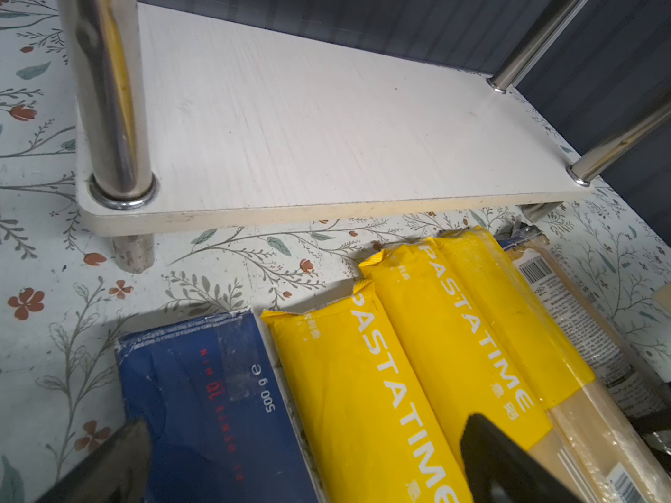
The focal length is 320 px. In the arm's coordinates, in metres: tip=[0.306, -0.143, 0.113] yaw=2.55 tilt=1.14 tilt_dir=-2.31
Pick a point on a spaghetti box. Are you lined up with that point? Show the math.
Spaghetti box: pixel (227, 480)
Spot straight below the gripper: (259, 462)
Offset right in the image ≈ -0.013 m
Offset up in the image ≈ -0.006 m
Image right, in the arm's axes = (cos(yaw), sin(yaw)) = (cos(2.55), sin(2.55)) = (-0.830, 0.558)
Image up, in the arm's axes = (-sin(yaw), cos(yaw)) = (-0.558, -0.830)
Move = offset right × image right + offset up × image up = -0.013 × (-0.830, 0.558) + (-0.006) × (-0.558, -0.830) = (0.014, -0.002) m
Goal = tip + move = (0.306, -0.143) + (0.014, -0.002) = (0.320, -0.145) m
Distance to move = √(0.014² + (-0.002)²) = 0.014 m
Lined up (within 0.02 m)? 0.014 < 0.02, so yes
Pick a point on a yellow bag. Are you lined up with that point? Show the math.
Yellow bag: pixel (392, 477)
Spot straight below the gripper: (259, 462)
Offset right in the image ≈ 0.074 m
Offset up in the image ≈ -0.003 m
Image right, in the arm's axes = (cos(yaw), sin(yaw)) = (cos(2.55), sin(2.55)) = (-0.830, 0.558)
Image up, in the arm's axes = (-sin(yaw), cos(yaw)) = (-0.558, -0.830)
Move = offset right × image right + offset up × image up = 0.074 × (-0.830, 0.558) + (-0.003) × (-0.558, -0.830) = (-0.060, 0.044) m
Goal = tip + move = (0.306, -0.143) + (-0.060, 0.044) = (0.246, -0.099) m
Distance to move = √((-0.060)² + 0.044²) = 0.074 m
Lined up (within 0.02 m)? 0.074 ≥ 0.02, so no
